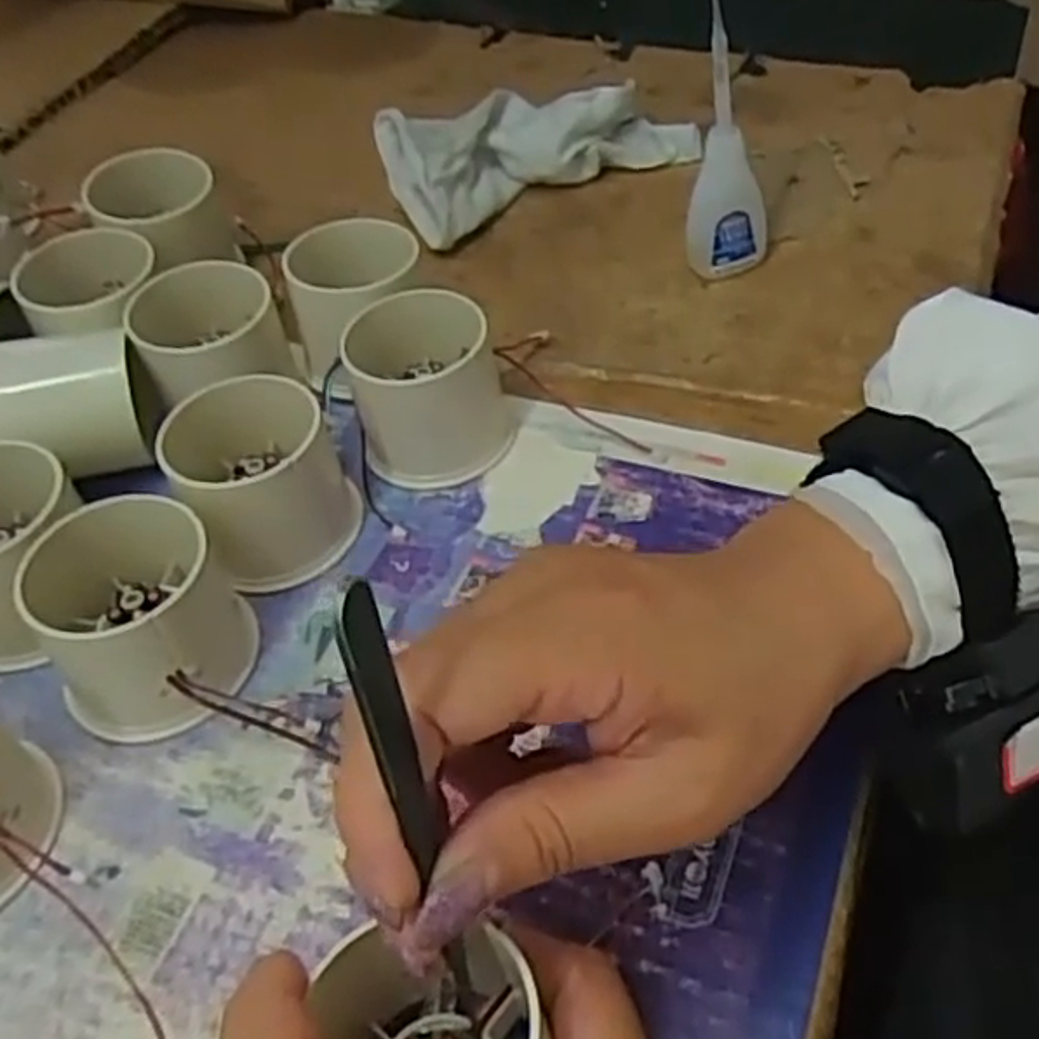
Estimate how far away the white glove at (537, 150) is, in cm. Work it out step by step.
Endpoints: (411, 226), (696, 125)
Physical size: about 14.9 cm
Size in the image = sqrt((696 - 411)^2 + (226 - 125)^2) = 302 px
Focal length: about 1050 px
Distance = focal length * physical size / size in the image = 1050 * 14.9 / 302 = 51.8 cm
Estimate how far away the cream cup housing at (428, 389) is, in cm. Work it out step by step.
Endpoints: (398, 291), (458, 485)
Physical size: about 7.4 cm
Size in the image = sqrt((458 - 398)^2 + (485 - 291)^2) = 203 px
Distance = focal length * physical size / size in the image = 1050 * 7.4 / 203 = 38.3 cm
